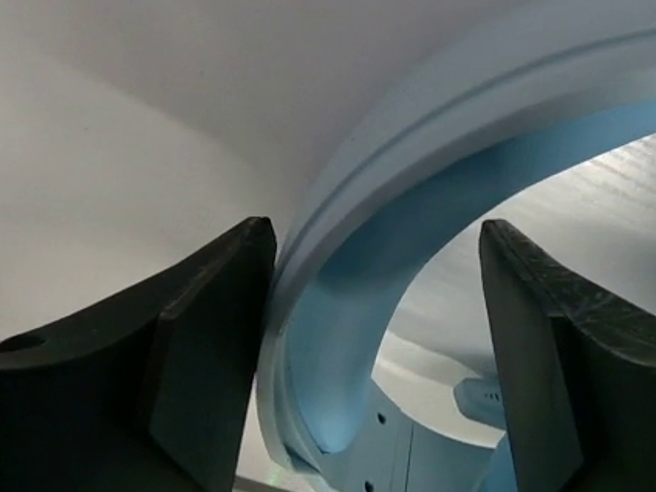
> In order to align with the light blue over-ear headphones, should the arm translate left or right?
Right for the light blue over-ear headphones.
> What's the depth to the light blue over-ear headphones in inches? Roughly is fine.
Somewhere near 4 in.
